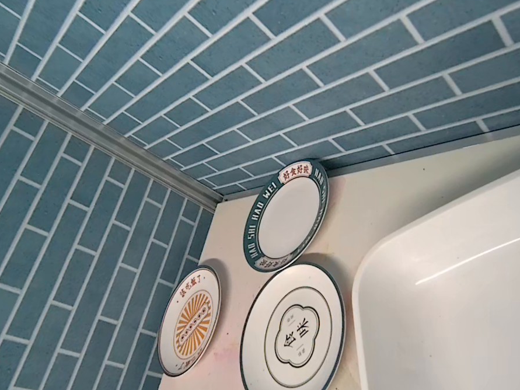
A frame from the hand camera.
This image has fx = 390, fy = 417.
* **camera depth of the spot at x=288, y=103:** 519 millimeters
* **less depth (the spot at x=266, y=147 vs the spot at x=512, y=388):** the spot at x=512, y=388
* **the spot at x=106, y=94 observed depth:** 635 millimeters
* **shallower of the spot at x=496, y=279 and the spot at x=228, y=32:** the spot at x=496, y=279
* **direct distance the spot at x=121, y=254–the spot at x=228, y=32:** 471 millimeters
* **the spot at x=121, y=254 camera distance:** 751 millimeters
